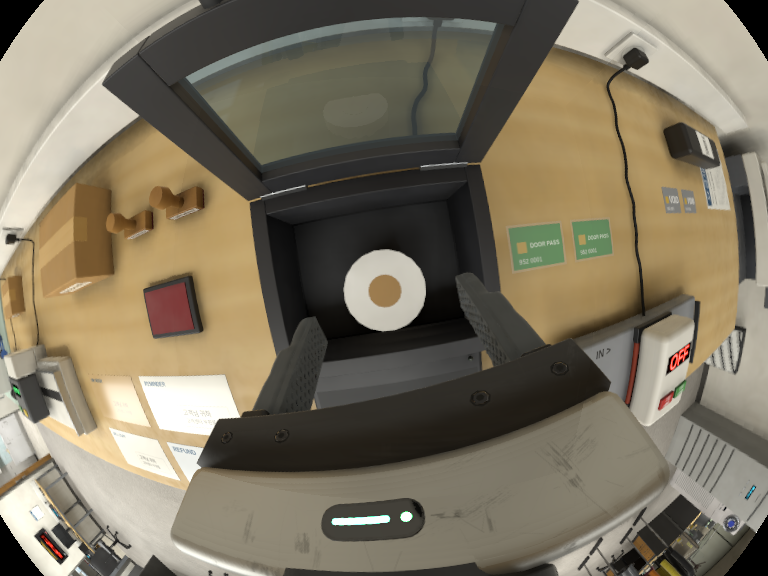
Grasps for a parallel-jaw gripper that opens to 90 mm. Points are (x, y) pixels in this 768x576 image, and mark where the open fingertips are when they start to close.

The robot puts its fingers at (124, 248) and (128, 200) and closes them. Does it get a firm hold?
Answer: Yes

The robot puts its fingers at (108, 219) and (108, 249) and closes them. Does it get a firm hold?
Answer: No

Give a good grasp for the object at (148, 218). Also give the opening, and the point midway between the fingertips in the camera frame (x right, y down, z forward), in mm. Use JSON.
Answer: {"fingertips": [[124, 209], [125, 240]], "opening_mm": 49, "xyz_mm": [-382, -93, 256]}

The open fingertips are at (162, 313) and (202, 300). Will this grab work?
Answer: No

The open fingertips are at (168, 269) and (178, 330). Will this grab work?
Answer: No

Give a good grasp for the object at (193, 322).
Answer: [[167, 278], [179, 338]]

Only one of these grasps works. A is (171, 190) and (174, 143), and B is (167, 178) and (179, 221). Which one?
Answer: B

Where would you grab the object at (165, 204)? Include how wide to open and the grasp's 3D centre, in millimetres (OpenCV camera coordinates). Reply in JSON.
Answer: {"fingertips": [[173, 174], [173, 227]], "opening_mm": 72, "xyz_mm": [-270, -112, 256]}

